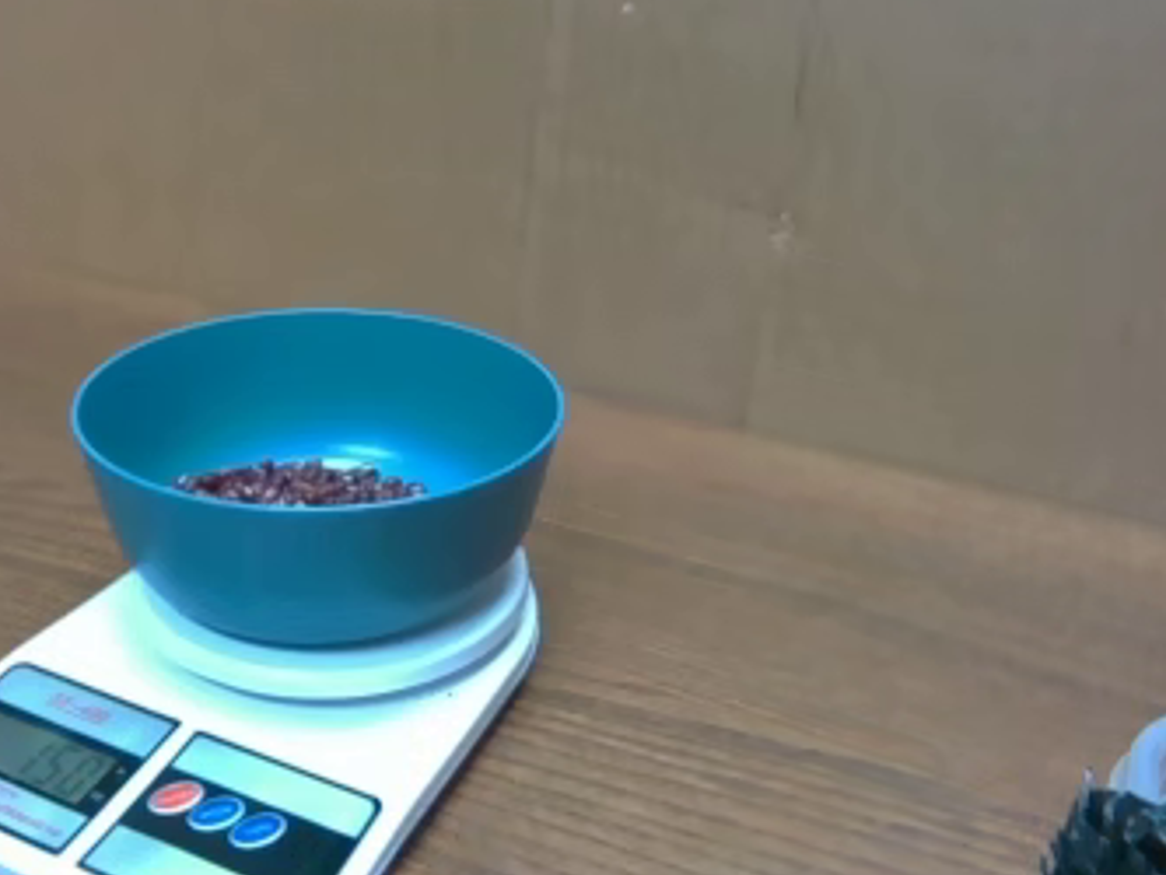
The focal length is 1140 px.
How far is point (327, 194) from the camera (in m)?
0.72
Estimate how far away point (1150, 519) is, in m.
0.57
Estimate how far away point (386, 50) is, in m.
0.67
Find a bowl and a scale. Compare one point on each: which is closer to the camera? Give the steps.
Bowl: at (393, 393), depth ≈ 47.2 cm
Scale: at (183, 778), depth ≈ 33.7 cm
Comparison: 33.7 < 47.2
Answer: scale
